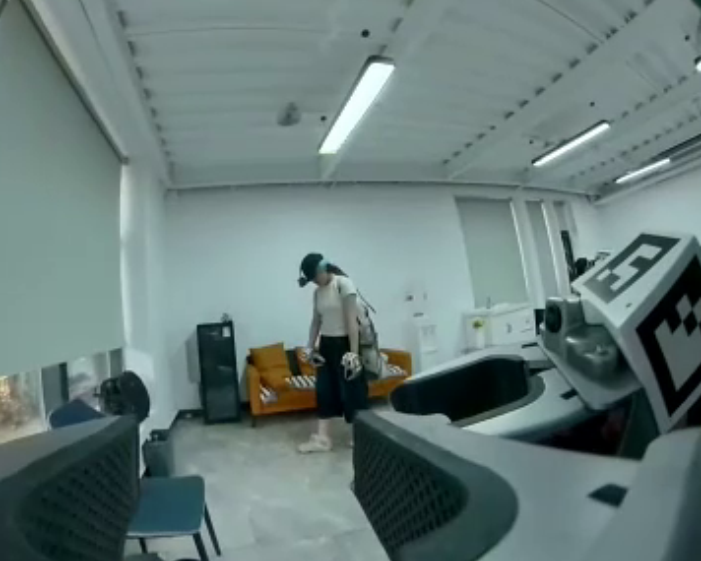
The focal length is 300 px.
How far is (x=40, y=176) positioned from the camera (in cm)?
92.9

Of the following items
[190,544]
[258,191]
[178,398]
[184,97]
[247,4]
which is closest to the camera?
[190,544]

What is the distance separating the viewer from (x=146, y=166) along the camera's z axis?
251.2 cm

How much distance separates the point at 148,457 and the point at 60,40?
2.935 m

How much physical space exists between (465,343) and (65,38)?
230.63 inches

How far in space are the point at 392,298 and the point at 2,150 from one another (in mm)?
4608

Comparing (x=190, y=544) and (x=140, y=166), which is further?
(x=140, y=166)

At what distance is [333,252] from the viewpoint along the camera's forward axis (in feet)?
14.478

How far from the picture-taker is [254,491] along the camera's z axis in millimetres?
1792

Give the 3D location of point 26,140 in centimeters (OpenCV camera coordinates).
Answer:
(-148.3, -70.3, 78.6)

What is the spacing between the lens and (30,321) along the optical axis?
843 mm

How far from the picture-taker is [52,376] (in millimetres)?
1057

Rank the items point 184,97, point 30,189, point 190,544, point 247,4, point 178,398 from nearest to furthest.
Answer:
point 30,189
point 190,544
point 247,4
point 184,97
point 178,398

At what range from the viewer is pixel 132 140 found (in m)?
2.150

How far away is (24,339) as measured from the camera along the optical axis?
0.789 metres

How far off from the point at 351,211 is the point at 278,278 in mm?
1569

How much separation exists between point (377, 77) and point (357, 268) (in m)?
2.804

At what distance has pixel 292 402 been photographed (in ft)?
10.487

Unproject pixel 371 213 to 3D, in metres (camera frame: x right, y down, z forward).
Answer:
(0.345, -1.044, 4.779)

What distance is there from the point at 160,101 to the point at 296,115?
4.317ft

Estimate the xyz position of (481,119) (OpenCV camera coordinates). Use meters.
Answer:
(1.842, -2.072, 3.798)

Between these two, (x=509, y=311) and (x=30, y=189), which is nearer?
(x=30, y=189)

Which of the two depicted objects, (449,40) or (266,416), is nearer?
(449,40)
